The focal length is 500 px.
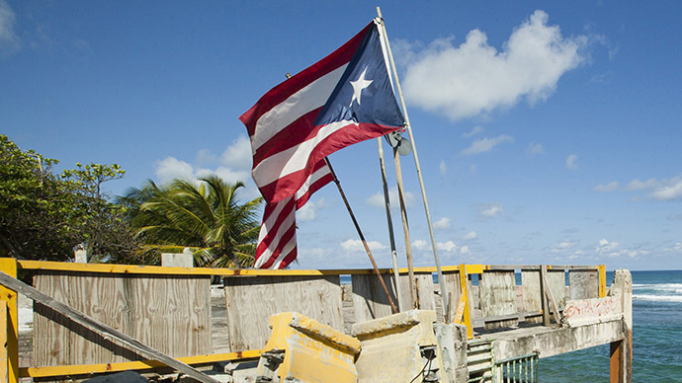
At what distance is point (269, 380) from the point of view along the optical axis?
16.5ft

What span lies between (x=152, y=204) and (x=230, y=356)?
20435mm

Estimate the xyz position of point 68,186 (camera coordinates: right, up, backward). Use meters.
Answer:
(-10.83, 0.22, -20.05)

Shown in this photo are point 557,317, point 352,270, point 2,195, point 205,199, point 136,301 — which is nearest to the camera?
point 136,301

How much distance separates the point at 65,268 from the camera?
4.94 meters

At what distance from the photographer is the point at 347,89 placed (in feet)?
24.1

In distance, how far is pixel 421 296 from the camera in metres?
7.63

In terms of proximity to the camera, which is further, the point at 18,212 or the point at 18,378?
the point at 18,212

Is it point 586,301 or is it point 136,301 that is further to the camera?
point 586,301

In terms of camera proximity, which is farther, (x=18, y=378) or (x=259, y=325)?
(x=259, y=325)

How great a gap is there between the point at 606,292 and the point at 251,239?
17.5 meters

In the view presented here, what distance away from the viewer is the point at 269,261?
25.5 ft

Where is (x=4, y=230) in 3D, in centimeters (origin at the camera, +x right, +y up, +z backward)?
(-1235, -143, -1850)

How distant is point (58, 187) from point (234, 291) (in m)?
16.6

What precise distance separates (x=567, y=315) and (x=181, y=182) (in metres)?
20.4

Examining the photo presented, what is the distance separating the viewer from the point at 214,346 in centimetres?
750

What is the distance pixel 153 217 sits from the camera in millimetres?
24641

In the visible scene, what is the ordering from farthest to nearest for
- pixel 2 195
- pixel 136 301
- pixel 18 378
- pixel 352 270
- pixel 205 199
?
pixel 205 199, pixel 2 195, pixel 352 270, pixel 136 301, pixel 18 378

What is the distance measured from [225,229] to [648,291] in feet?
254

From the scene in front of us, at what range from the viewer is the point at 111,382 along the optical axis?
179 inches

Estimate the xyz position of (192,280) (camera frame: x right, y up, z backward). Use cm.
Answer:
(-171, -103, -579)

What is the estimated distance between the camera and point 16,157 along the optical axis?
19.0 metres

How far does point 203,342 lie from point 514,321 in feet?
20.6
